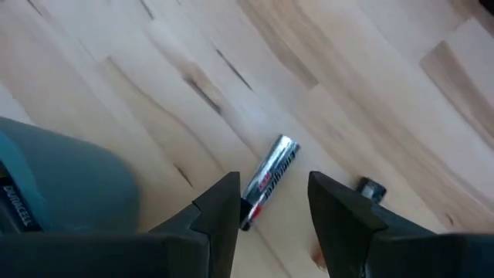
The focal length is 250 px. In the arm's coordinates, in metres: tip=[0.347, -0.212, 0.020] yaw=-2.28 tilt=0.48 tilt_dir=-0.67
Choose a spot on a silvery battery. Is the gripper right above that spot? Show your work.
Silvery battery: at (265, 181)
Where the gripper would land: (272, 180)
Error right in the picture ≈ -0.003 m
Error up in the picture ≈ -0.001 m
Picture right, in the arm's axes = (cos(yaw), sin(yaw)) = (cos(-2.28), sin(-2.28)) = (-0.651, -0.759)
Picture up, in the arm's axes = (-sin(yaw), cos(yaw)) = (0.759, -0.651)
Move = error right × picture right + error up × picture up = -0.003 × (-0.651, -0.759) + (-0.001) × (0.759, -0.651) = (0.001, 0.003) m
Target = tip + move = (0.347, -0.212) + (0.001, 0.003) = (0.348, -0.209) m
Length of the move = √(0.001² + 0.003²) = 0.003 m
Lined up (within 0.02 m)? 0.003 < 0.02, so yes
